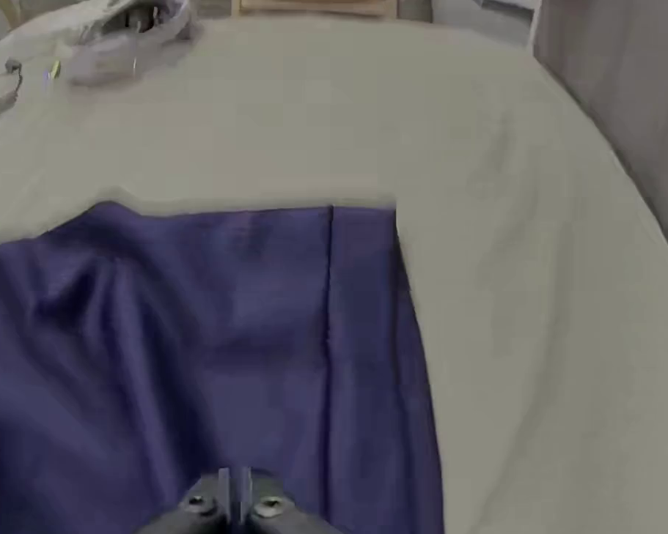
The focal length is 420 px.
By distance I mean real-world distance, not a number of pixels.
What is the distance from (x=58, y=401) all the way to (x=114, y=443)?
1.95 inches

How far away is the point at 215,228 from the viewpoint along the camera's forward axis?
29.7 centimetres

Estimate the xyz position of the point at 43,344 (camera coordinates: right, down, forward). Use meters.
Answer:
(-0.194, 0.052, 0.231)

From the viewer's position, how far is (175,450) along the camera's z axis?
19.9 cm

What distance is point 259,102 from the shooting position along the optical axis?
18.92 inches

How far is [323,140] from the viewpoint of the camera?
0.429m

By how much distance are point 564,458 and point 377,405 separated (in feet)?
0.442

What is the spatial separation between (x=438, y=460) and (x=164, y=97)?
1.665 ft

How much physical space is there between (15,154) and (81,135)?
0.302 ft

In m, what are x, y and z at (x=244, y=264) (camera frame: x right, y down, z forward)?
(-0.061, -0.002, 0.281)

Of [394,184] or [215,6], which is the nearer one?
[394,184]

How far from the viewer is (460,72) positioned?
60.6 centimetres

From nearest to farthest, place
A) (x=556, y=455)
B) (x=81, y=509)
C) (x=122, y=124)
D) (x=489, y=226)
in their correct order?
1. (x=81, y=509)
2. (x=556, y=455)
3. (x=489, y=226)
4. (x=122, y=124)

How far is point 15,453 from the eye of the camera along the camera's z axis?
7.18 inches

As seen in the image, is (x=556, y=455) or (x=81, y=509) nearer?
(x=81, y=509)

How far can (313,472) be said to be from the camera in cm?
20.6

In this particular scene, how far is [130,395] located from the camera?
0.217 meters

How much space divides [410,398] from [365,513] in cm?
7.2

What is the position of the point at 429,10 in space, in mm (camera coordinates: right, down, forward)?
(468, -1104, 1605)

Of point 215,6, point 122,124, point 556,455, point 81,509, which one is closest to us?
point 81,509

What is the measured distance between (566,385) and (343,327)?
0.168m

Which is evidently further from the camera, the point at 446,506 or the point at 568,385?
the point at 568,385

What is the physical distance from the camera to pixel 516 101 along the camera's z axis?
55.7 centimetres
